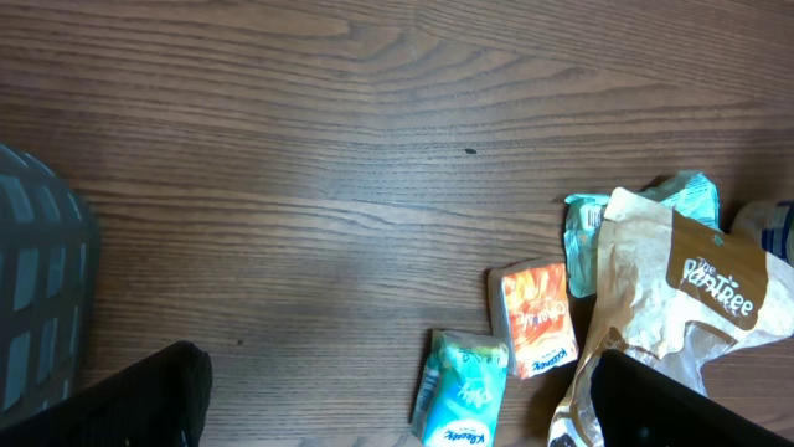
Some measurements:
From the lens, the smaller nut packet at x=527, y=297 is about 277 millimeters away.
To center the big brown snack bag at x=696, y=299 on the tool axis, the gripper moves 192 millimeters to the right and 84 millimeters down.
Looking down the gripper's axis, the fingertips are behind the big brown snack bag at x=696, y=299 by 139 millimeters.
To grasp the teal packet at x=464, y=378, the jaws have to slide right.
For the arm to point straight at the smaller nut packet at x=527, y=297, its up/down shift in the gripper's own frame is 95 millimeters down.
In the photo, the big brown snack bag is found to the right of the gripper.
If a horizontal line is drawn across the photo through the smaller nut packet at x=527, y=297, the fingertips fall below it.
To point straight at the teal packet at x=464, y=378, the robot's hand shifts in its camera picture down.
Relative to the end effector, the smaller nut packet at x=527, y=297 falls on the right.
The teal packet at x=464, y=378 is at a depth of 258 millimeters.
